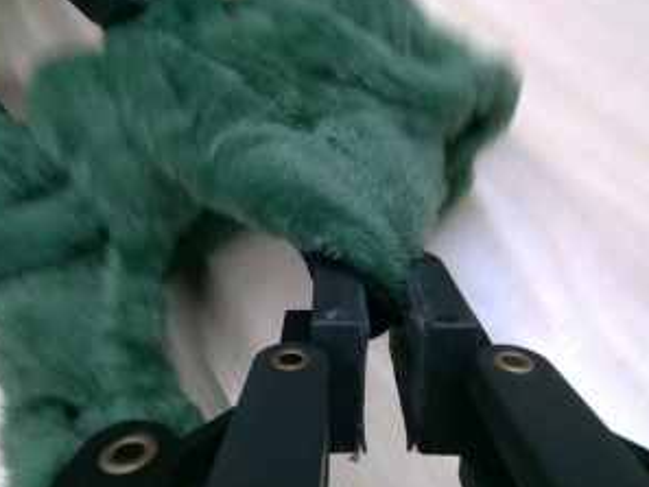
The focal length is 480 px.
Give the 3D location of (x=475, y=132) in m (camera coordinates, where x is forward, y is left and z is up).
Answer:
(0.147, -0.047, 0.034)

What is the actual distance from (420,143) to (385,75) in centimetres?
1.9

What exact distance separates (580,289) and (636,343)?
23 mm

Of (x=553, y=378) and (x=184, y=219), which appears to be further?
(x=184, y=219)

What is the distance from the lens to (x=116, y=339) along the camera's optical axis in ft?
0.392

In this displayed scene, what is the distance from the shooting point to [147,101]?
11.8cm

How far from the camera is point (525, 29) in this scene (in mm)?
201

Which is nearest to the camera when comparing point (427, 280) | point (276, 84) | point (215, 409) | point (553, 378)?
point (553, 378)

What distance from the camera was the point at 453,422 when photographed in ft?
0.242

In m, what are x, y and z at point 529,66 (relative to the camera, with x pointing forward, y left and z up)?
(0.193, -0.084, 0.072)

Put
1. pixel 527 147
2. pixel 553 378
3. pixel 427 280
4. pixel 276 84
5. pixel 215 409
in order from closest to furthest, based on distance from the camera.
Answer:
pixel 553 378
pixel 427 280
pixel 276 84
pixel 215 409
pixel 527 147

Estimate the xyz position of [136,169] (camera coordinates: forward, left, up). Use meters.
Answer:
(0.125, 0.049, 0.019)

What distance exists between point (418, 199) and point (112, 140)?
8.2cm

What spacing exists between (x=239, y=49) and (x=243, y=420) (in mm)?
103

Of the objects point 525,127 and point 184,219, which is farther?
point 525,127

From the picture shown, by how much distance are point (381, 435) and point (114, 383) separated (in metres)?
0.078

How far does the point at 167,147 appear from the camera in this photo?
11.2 centimetres

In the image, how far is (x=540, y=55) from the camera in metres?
0.195

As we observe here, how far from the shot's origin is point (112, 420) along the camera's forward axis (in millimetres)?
111

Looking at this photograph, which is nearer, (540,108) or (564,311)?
(564,311)

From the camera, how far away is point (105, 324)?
0.122 m

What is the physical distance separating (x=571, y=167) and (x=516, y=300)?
57mm

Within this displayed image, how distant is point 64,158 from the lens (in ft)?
0.435
